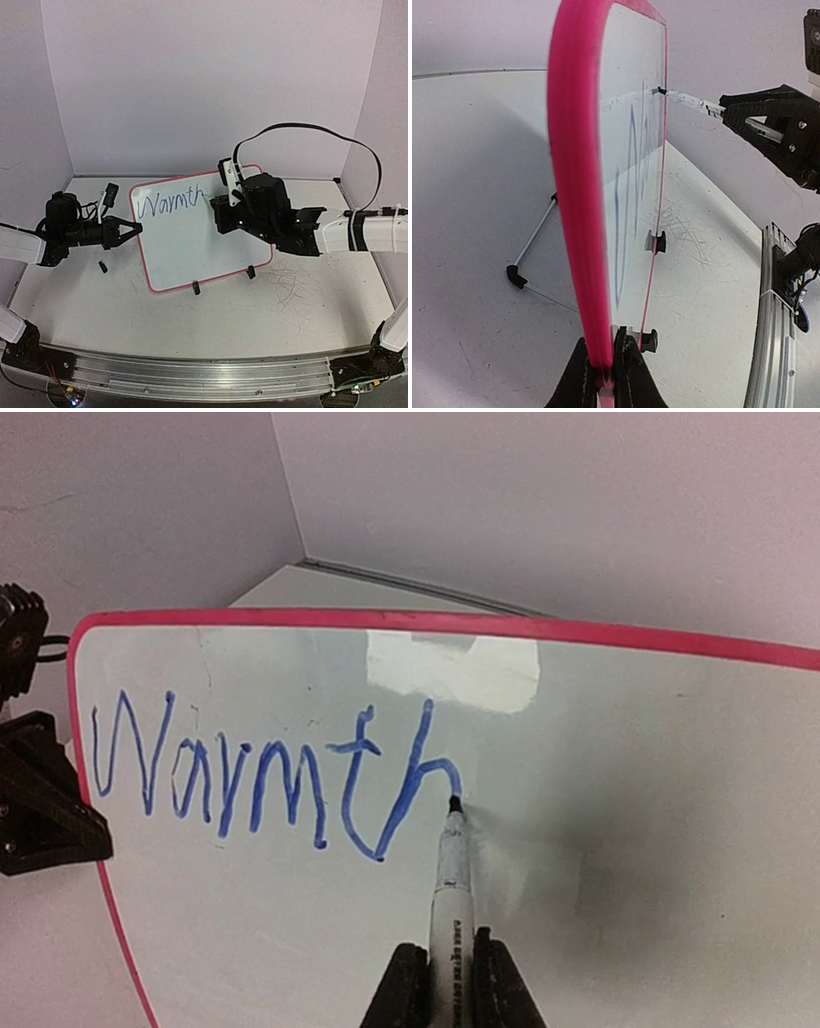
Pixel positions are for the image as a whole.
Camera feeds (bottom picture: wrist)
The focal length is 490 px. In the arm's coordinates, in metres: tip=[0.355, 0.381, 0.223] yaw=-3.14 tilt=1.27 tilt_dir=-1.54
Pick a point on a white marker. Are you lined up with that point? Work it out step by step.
White marker: at (451, 928)
Going straight down, the gripper lands at: (457, 961)
Gap right in the picture: about -0.001 m
Gap up in the picture: about 0.006 m
Picture right, in the arm's axes = (cos(yaw), sin(yaw)) = (cos(-3.14), sin(-3.14)) = (-1.000, -0.002)
Picture up, in the arm's axes = (-sin(yaw), cos(yaw)) = (0.002, -1.000)
Move = gap right * picture right + gap up * picture up = -0.001 * (-1.000, -0.002) + 0.006 * (0.002, -1.000) = (0.001, -0.006) m
Goal = tip + move = (0.355, 0.381) + (0.001, -0.006) = (0.356, 0.375) m
Length of the move = sqrt(0.001^2 + (-0.006)^2) = 0.006 m
Lined up (within 0.02 m)? 0.006 < 0.02, so yes
